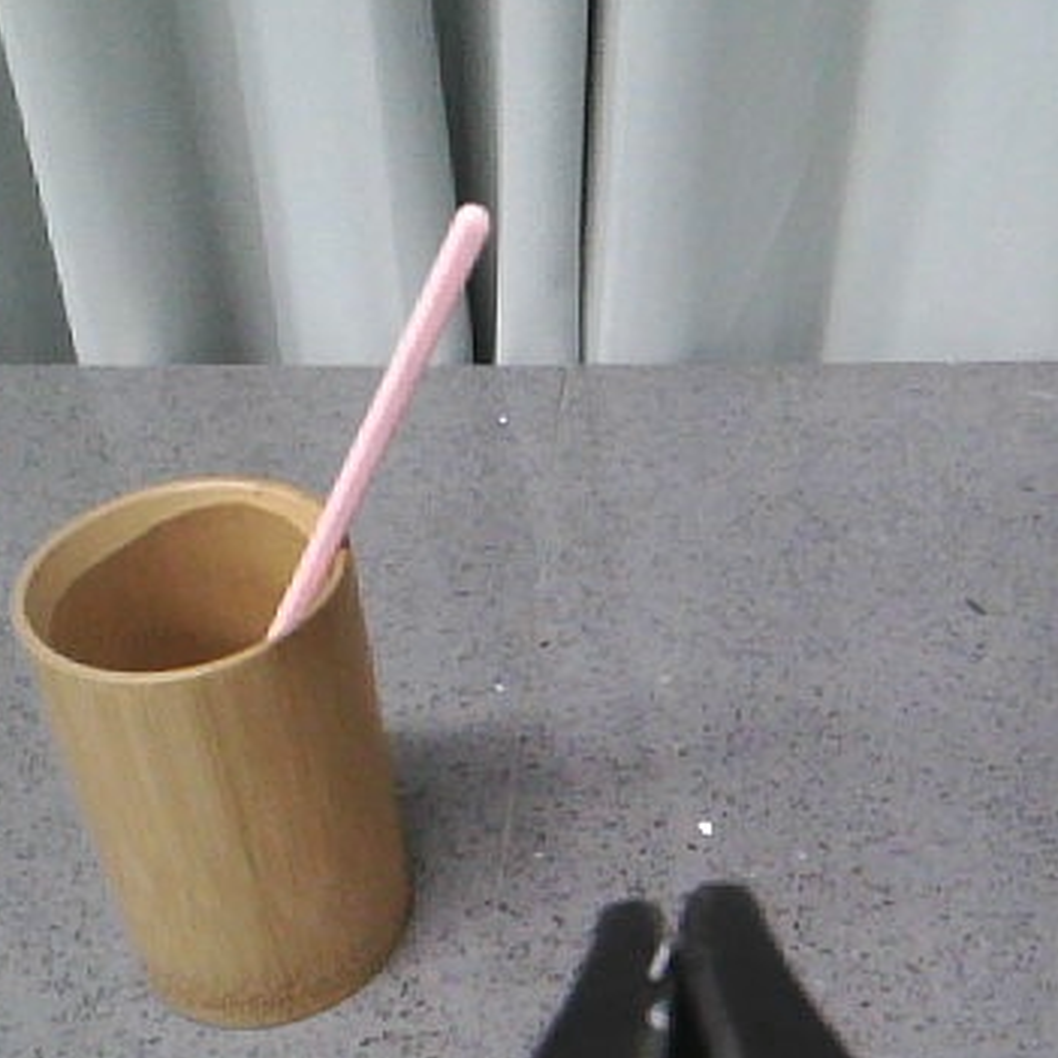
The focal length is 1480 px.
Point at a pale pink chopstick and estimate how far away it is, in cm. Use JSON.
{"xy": [468, 236], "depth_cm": 33.2}
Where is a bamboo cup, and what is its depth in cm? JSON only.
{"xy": [227, 755], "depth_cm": 34.8}
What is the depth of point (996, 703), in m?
0.518
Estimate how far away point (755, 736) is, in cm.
50.5
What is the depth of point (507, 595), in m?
0.568
